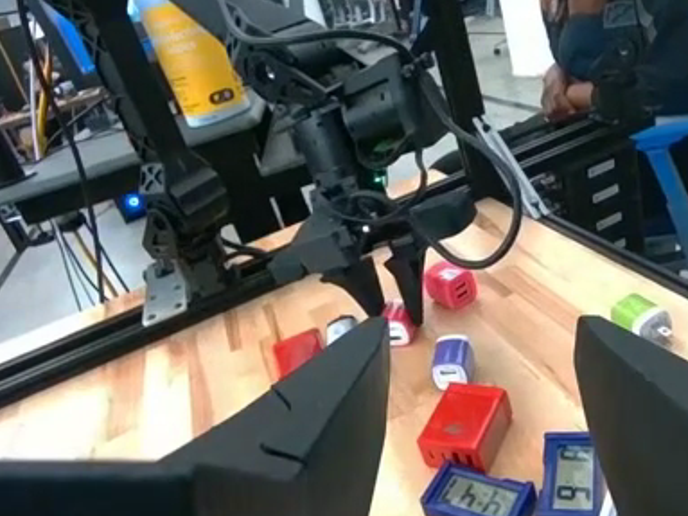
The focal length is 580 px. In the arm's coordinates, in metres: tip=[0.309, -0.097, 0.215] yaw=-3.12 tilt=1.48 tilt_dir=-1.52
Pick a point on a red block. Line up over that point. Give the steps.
Red block: pixel (466, 430)
Going straight down, the gripper lands: below the picture
Gap right in the picture ≈ -0.045 m
Gap up in the picture ≈ 0.195 m
Picture right, in the arm's axes = (cos(yaw), sin(yaw)) = (cos(-3.12), sin(-3.12)) = (-1.000, -0.022)
Picture up, in the arm's axes = (-sin(yaw), cos(yaw)) = (0.022, -1.000)
Move = gap right · picture right + gap up · picture up = -0.045 · (-1.000, -0.022) + 0.195 · (0.022, -1.000) = (0.049, -0.194) m
Goal = tip + move = (0.309, -0.097) + (0.049, -0.194) = (0.358, -0.291) m
Length of the move = √(0.049² + (-0.194)²) = 0.200 m
Lined up before moving (within 0.02 m)? 0.200 ≥ 0.02, so no
